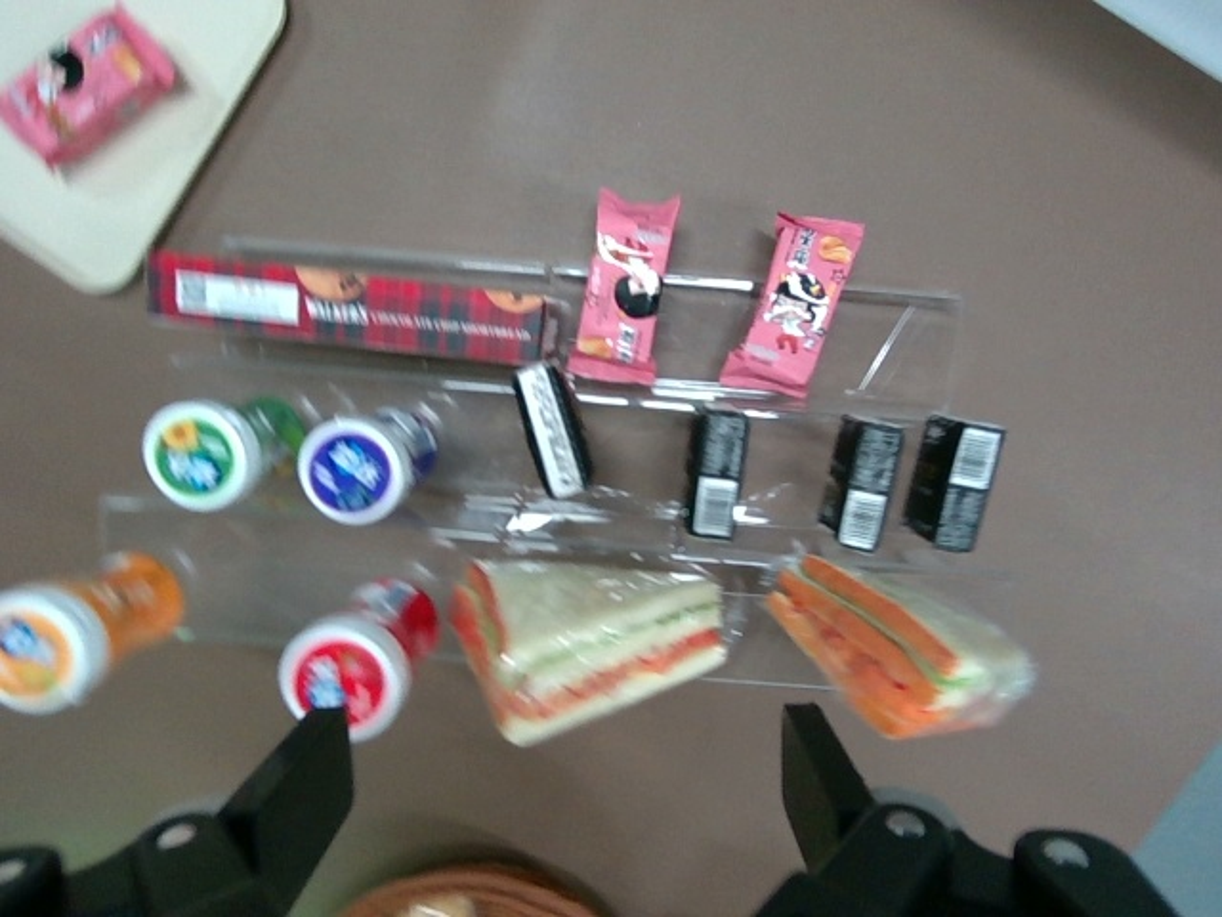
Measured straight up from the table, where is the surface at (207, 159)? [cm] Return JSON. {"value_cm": 0}
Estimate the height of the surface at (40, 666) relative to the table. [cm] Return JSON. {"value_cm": 23}
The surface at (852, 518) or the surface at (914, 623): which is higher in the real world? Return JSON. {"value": "surface at (914, 623)"}
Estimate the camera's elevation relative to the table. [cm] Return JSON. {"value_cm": 55}
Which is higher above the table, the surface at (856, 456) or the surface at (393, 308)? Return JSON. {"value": "surface at (856, 456)"}
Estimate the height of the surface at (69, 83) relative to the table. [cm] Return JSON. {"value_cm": 4}
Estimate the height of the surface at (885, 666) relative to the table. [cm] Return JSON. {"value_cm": 23}
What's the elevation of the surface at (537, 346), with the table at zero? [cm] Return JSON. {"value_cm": 11}
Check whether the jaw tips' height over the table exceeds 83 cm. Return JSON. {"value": false}
